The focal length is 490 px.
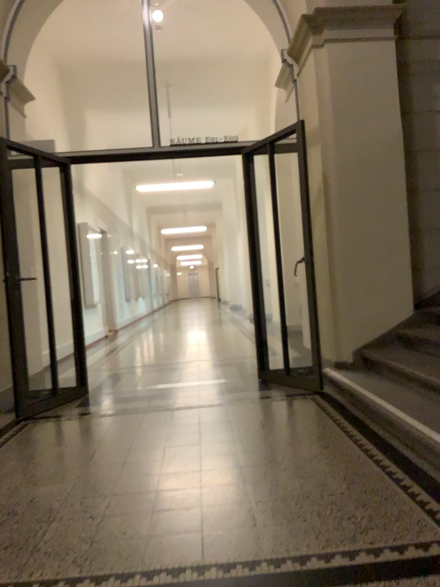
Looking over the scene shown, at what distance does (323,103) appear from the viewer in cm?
405

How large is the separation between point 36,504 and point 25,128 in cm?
386

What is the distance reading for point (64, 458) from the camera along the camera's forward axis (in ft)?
8.90

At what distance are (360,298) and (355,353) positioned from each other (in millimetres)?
458

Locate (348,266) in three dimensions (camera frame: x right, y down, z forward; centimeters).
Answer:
(104, -21, 402)

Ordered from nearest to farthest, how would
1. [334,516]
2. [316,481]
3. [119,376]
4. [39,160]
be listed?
[334,516], [316,481], [39,160], [119,376]

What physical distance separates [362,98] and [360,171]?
23.4 inches

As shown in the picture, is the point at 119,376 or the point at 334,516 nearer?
the point at 334,516

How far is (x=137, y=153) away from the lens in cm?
456

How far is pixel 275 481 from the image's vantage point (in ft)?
7.20

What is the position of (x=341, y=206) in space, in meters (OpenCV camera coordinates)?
(0.98, -0.70, 4.01)

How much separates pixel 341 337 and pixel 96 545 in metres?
2.79

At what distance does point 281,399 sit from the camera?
3.66 meters

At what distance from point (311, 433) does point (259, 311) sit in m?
1.86

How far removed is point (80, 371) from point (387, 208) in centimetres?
287

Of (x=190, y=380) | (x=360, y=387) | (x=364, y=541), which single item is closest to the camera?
(x=364, y=541)

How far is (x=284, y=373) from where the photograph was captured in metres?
4.25

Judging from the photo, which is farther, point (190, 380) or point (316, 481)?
point (190, 380)

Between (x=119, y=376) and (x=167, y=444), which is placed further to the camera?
(x=119, y=376)

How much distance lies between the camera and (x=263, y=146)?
14.1 ft

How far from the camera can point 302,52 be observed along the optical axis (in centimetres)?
421

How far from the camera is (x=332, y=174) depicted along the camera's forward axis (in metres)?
4.00

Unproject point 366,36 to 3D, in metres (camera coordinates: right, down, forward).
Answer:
(1.19, -2.07, 3.99)
